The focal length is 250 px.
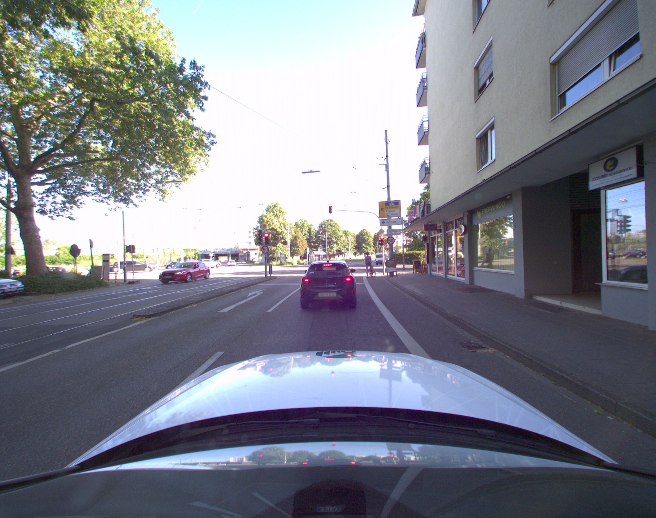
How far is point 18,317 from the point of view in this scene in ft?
23.1

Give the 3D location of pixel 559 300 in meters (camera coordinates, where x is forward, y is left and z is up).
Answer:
(6.07, -5.61, -1.05)

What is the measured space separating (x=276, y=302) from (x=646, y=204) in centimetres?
867

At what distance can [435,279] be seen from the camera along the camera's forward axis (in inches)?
523

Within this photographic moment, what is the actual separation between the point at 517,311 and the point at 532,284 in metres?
2.04

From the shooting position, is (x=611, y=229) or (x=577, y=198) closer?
(x=611, y=229)

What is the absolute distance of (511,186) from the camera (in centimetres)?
690

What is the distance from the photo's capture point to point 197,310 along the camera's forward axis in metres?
7.31

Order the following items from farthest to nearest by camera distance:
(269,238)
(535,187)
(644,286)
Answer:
(269,238) > (535,187) > (644,286)

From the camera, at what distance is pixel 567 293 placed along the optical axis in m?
6.93

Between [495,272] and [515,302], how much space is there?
247 cm

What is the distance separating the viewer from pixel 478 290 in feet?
28.8

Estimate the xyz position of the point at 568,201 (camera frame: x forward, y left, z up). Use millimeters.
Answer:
(6908, -6624, 1551)

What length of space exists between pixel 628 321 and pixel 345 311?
18.7 feet

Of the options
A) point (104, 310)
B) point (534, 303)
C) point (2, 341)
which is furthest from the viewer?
point (104, 310)

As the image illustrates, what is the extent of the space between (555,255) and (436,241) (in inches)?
327

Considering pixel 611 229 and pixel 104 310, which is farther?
pixel 104 310

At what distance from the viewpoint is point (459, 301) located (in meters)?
7.21

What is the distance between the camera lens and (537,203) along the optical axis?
701cm

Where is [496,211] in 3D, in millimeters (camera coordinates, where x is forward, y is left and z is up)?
(8553, -5725, 1595)

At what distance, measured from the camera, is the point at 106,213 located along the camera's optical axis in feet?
66.5

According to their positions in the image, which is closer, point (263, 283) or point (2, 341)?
point (2, 341)

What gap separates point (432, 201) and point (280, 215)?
157 ft
